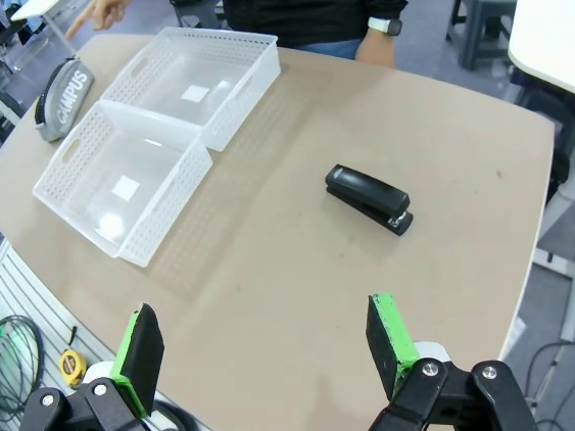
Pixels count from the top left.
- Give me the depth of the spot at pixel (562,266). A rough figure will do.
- about 114 cm
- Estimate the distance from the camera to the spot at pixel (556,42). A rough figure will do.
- about 53 cm
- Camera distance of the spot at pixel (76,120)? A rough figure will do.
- about 74 cm
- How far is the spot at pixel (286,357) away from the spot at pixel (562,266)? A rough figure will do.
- about 128 cm
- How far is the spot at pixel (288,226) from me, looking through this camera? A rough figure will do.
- about 49 cm
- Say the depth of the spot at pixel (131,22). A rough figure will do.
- about 268 cm
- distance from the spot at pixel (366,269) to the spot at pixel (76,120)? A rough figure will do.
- about 71 cm
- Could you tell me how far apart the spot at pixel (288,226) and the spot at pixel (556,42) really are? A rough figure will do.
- about 63 cm
